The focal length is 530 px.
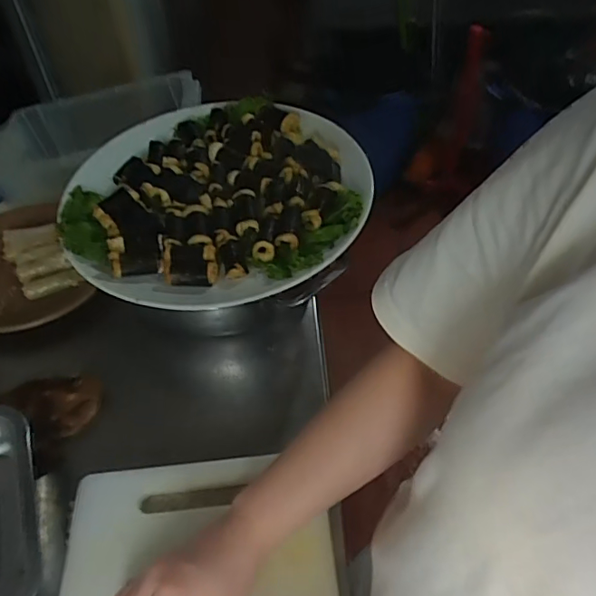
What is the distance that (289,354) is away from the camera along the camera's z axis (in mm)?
603

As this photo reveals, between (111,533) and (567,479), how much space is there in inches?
15.21

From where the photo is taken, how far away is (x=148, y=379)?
0.604 metres

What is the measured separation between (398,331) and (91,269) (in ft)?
1.081

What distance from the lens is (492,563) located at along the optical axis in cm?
20.4

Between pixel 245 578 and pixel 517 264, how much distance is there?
0.286 m

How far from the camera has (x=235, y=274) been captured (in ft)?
1.746

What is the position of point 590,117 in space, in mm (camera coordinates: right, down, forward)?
(119, -74, 217)

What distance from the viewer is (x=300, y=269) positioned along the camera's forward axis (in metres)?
0.516

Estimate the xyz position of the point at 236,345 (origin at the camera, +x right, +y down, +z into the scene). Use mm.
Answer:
(-70, 55, 612)

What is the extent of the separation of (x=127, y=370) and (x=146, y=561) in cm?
23.0

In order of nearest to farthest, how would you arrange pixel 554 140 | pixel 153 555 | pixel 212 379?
1. pixel 554 140
2. pixel 153 555
3. pixel 212 379

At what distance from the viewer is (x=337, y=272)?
1.723 feet

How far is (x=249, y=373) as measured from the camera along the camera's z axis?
60.1 cm

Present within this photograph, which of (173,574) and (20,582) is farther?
(20,582)

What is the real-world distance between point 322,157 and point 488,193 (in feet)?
1.253

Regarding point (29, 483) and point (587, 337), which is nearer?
point (587, 337)

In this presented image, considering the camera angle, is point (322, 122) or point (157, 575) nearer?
point (157, 575)

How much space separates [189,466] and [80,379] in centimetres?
16.2

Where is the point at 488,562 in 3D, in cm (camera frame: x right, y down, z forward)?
(7.4, 10.2, 20.5)

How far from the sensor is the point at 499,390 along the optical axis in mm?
211

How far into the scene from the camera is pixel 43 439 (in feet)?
1.651

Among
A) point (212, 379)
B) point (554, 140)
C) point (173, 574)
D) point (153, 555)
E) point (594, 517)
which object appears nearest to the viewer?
point (594, 517)
